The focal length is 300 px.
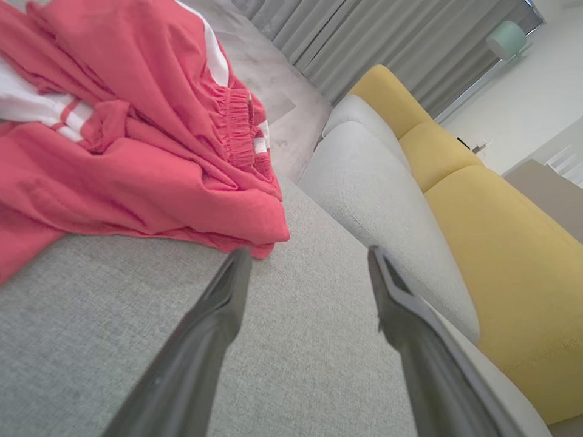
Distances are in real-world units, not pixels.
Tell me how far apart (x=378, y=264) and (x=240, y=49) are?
247.9cm

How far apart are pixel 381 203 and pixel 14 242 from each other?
2.292 feet

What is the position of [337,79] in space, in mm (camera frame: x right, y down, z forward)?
(519, -1541, 3329)

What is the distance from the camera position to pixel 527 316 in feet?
2.35

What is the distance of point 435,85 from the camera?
319.6 centimetres

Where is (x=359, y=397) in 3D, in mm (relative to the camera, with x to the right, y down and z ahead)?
(53, 138, 219)

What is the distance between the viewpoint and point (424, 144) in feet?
6.90

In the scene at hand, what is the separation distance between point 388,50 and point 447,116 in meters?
0.94

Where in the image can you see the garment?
(102, 152)

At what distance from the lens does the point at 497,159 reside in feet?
6.05

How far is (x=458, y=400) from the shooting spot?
54mm

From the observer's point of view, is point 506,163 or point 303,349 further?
point 506,163

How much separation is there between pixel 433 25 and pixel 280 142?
101.41 inches

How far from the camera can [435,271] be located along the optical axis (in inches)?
28.11

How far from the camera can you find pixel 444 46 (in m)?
3.01

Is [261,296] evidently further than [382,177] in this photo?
No

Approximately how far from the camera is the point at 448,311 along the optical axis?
681mm
